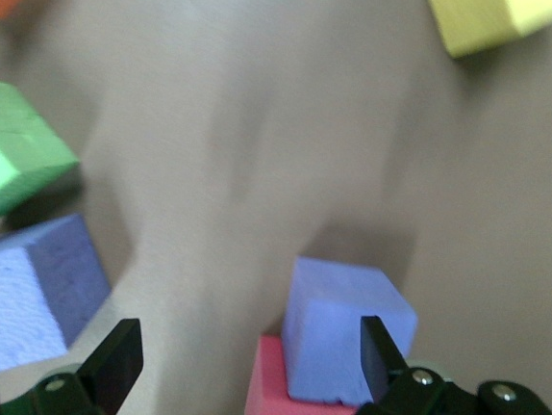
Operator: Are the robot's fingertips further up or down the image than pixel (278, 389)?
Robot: up
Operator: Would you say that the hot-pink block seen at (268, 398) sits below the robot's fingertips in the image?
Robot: yes
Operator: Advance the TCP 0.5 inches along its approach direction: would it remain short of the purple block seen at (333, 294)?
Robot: yes
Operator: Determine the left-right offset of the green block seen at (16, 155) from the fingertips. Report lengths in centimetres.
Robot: left: 11.5 centimetres
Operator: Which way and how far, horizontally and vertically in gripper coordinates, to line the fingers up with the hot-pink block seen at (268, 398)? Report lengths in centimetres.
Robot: right: 0.7 centimetres, then down: 5.0 centimetres
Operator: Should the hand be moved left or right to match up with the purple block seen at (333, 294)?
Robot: right
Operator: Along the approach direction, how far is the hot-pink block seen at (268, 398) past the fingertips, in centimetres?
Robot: 1.8 centimetres
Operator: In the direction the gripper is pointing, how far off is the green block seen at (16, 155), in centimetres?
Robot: 2.5 centimetres
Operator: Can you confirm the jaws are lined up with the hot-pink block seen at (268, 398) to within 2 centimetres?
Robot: no
